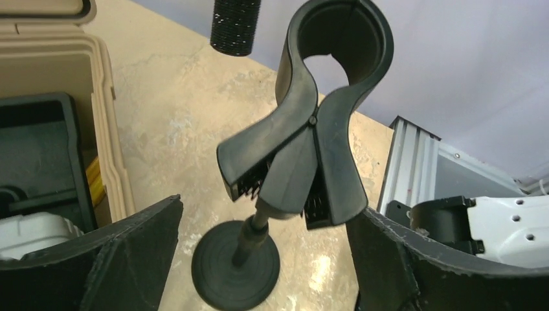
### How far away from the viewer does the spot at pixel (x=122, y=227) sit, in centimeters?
Its depth is about 9.7 cm.

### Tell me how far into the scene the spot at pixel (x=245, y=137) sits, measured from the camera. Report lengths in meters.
Approximately 0.091 m.

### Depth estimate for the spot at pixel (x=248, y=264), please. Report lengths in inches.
That's 13.4 in.

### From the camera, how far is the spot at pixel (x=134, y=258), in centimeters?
It's roughly 9.7 cm from the lens.

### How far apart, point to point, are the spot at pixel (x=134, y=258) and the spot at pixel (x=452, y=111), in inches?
Around 22.5 in.

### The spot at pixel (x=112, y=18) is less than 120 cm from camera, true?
Yes.

